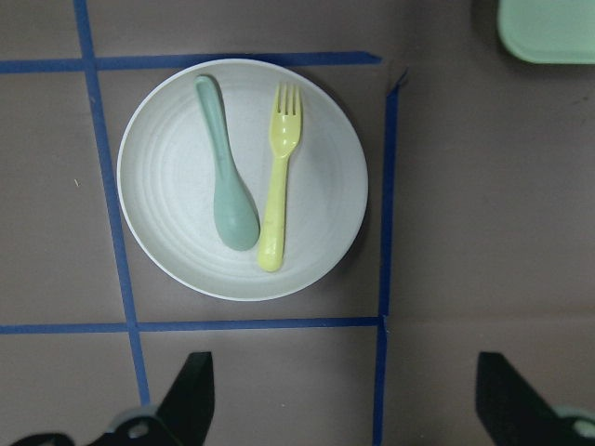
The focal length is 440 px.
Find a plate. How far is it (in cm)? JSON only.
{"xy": [165, 176], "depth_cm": 37.9}
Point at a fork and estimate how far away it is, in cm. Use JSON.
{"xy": [284, 130], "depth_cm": 36.3}
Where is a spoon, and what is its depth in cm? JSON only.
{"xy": [236, 217], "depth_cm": 38.5}
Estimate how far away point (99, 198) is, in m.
0.393
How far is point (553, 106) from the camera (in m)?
0.371
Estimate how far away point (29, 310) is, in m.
0.426
